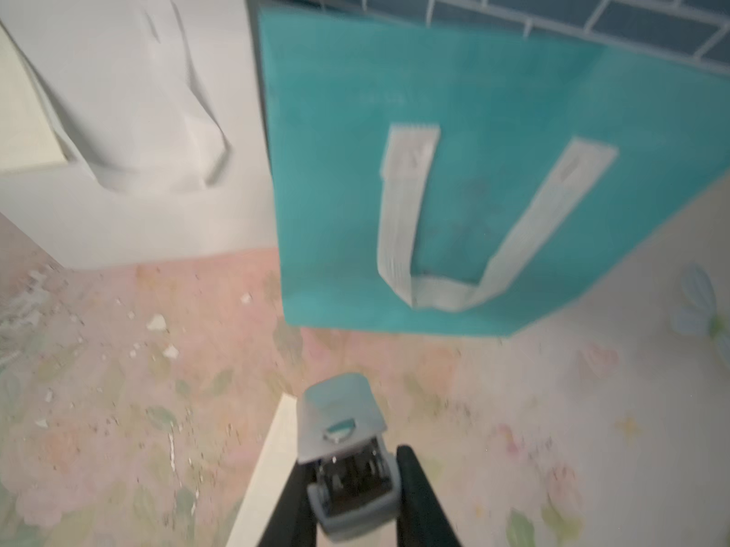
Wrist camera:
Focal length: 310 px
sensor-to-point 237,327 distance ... 333 millimeters
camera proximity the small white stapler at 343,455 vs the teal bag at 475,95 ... the small white stapler
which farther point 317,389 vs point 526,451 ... point 526,451
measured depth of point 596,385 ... 339 millimeters
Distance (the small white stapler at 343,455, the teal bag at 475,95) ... 150 millimeters
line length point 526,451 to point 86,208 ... 478 millimeters
